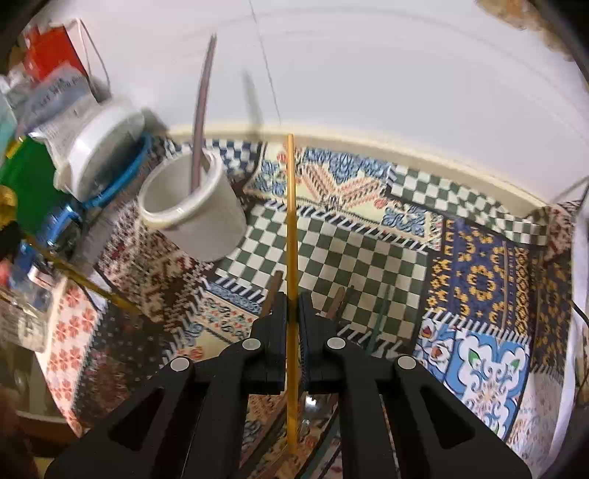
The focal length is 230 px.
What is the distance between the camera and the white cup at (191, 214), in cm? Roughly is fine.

20

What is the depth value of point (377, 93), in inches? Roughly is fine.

8

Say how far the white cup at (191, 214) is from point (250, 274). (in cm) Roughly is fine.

9

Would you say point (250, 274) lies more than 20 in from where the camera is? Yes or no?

No

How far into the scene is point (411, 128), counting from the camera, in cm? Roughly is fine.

22

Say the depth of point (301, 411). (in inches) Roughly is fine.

7

